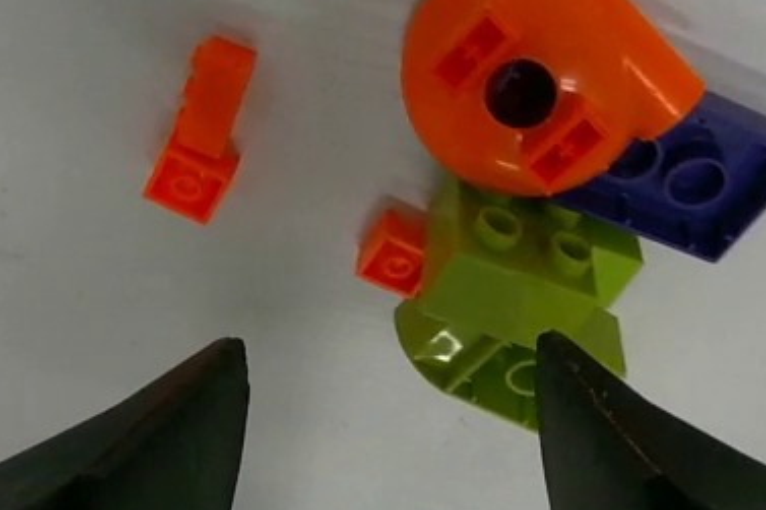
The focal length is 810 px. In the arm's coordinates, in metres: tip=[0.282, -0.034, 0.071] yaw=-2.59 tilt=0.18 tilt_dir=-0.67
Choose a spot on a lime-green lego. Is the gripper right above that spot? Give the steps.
Lime-green lego: pixel (521, 267)
Going straight down, the gripper lands at: (407, 196)
Gap right in the picture ≈ 0.025 m
Gap up in the picture ≈ 0.006 m (as if seen from straight overhead; perspective puts the point's pixel below the landing spot)
Picture right, in the arm's axes = (cos(yaw), sin(yaw)) = (cos(-2.59), sin(-2.59)) = (-0.852, -0.524)
Picture up, in the arm's axes = (-sin(yaw), cos(yaw)) = (0.524, -0.852)
Move = gap right · picture right + gap up · picture up = 0.025 · (-0.852, -0.524) + 0.006 · (0.524, -0.852) = (-0.018, -0.018) m
Goal = tip + move = (0.282, -0.034) + (-0.018, -0.018) = (0.264, -0.052) m
Distance to move = √((-0.018)² + (-0.018)²) = 0.025 m
Lined up (within 0.02 m)? 0.025 ≥ 0.02, so no
